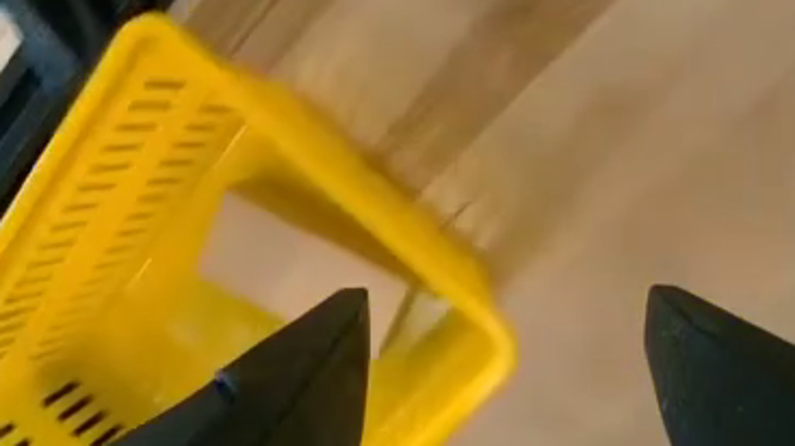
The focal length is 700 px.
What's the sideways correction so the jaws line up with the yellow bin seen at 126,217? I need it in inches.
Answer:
left: 4.2 in
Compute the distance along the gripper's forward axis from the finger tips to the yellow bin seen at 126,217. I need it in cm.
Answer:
9.5 cm
